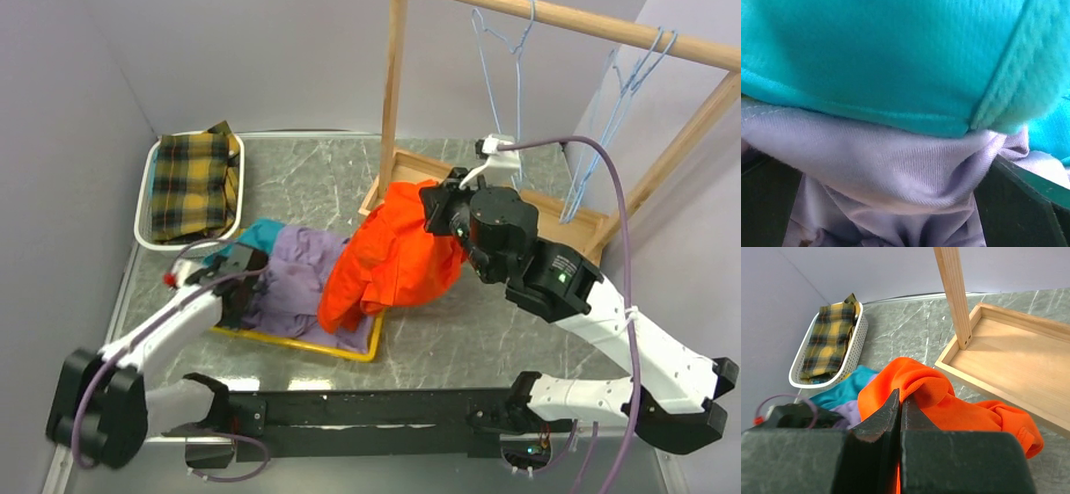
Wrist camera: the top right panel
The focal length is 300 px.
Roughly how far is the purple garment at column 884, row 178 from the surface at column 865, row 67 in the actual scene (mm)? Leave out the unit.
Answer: 36
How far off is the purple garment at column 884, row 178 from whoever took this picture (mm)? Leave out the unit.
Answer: 95
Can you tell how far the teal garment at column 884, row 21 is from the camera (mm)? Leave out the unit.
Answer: 78
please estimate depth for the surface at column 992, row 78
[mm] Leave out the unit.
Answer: 83
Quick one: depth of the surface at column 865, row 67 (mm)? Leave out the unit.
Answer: 85
